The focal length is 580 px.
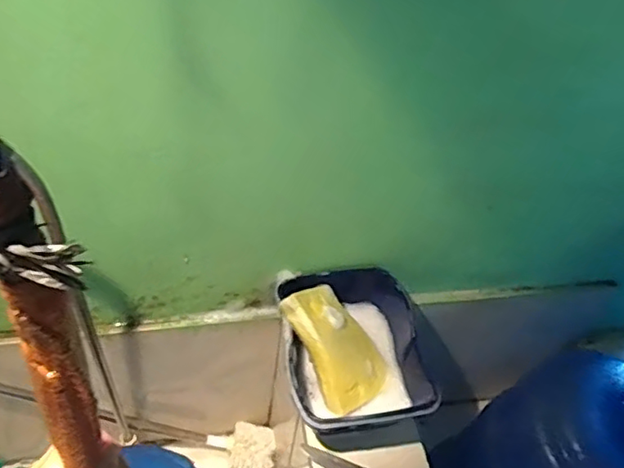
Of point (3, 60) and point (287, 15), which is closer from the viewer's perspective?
point (3, 60)

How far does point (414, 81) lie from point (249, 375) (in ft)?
2.065

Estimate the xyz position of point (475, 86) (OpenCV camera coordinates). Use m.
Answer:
(0.191, -0.173, 0.681)

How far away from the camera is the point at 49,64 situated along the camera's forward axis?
44.8 cm

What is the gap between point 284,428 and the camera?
1.018 metres

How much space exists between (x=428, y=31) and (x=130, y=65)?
1.059 feet

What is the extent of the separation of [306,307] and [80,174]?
0.291m

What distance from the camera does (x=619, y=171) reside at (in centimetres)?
74.4

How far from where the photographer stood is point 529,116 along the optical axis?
706 millimetres

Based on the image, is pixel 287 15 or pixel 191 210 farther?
pixel 191 210

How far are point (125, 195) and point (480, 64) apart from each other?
426mm

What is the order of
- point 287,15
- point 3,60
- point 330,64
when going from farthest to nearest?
point 330,64, point 287,15, point 3,60

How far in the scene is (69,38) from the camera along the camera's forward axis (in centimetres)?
44.1

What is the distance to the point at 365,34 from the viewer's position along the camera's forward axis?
2.019 ft

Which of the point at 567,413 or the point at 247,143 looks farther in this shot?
the point at 567,413

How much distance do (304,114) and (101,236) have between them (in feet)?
0.879

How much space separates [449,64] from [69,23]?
41.3cm

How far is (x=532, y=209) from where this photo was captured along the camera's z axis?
30.23 inches

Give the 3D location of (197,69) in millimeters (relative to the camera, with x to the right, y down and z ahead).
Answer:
(-111, -160, 554)

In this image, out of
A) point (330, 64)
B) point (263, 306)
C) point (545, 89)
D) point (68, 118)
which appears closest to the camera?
point (68, 118)

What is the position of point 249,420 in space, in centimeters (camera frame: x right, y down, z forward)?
(-11.3, 33.4, 103.0)

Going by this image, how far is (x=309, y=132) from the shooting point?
2.196ft

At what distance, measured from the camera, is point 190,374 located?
1.073 m
